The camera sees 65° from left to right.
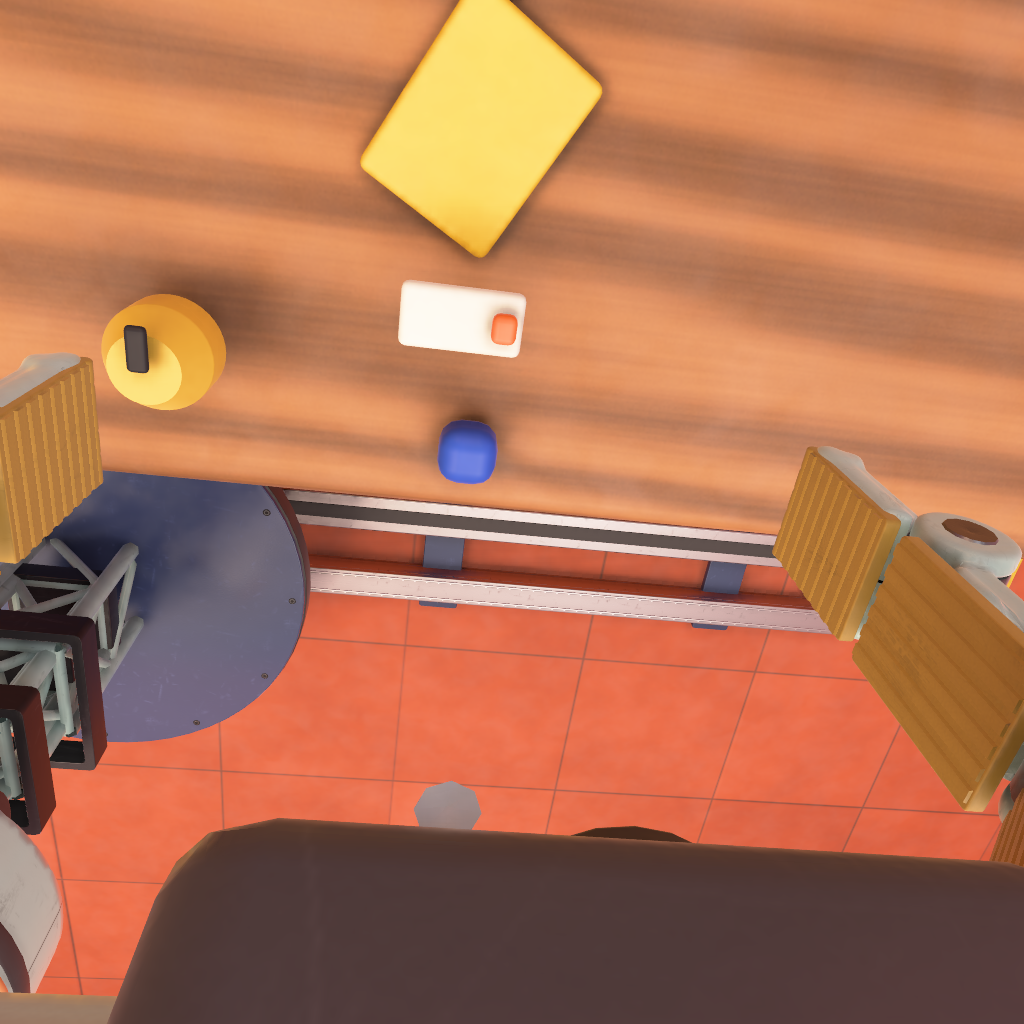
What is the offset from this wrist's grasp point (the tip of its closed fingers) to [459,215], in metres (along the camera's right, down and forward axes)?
(-0.009, -0.113, 0.135)

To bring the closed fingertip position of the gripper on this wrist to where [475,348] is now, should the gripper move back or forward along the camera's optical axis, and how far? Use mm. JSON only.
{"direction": "forward", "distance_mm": 121}

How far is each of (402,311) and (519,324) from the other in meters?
0.047

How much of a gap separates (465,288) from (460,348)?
24mm

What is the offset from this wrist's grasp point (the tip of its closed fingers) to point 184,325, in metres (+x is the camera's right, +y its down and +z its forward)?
(-0.116, -0.060, 0.108)

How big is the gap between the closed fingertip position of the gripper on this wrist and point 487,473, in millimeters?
172

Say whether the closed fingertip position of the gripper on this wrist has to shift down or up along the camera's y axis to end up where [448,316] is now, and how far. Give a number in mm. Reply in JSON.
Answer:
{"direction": "up", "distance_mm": 65}

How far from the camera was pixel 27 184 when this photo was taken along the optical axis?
33.2 centimetres

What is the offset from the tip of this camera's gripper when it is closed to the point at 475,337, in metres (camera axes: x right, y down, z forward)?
(-0.002, -0.058, 0.119)

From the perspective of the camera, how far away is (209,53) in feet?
1.032

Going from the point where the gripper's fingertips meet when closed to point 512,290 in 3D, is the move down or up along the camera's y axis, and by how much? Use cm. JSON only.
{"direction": "up", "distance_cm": 8.8}

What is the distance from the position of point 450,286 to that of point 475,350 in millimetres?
27

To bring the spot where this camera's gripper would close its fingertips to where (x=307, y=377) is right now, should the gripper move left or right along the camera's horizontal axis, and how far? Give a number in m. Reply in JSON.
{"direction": "left", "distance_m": 0.083}

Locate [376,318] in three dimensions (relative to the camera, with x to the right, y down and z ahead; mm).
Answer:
(-62, -89, 365)

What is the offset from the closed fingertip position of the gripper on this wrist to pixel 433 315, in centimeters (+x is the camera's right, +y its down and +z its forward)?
(-1.8, -6.6, 11.4)

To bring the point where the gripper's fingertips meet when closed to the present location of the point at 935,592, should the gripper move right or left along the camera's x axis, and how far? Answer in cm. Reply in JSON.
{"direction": "right", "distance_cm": 9.4}

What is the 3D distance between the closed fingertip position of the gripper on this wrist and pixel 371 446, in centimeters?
19.8

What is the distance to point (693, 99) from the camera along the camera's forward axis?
0.331 meters

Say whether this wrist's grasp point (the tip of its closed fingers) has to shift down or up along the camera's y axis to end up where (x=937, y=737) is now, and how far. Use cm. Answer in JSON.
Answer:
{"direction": "down", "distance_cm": 5.5}

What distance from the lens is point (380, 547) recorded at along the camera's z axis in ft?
3.995
